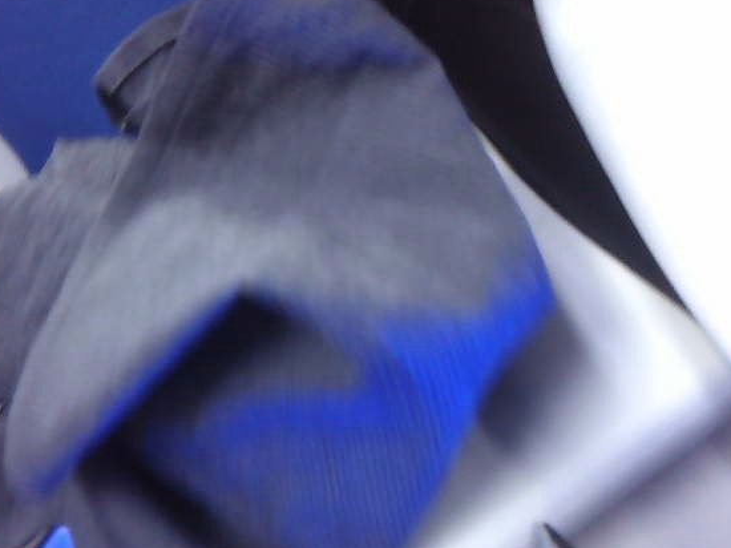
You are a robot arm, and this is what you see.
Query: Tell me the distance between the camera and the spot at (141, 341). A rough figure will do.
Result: 122 mm
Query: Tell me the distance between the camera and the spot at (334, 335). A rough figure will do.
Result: 112 mm
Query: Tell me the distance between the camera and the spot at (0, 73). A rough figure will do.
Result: 483 mm
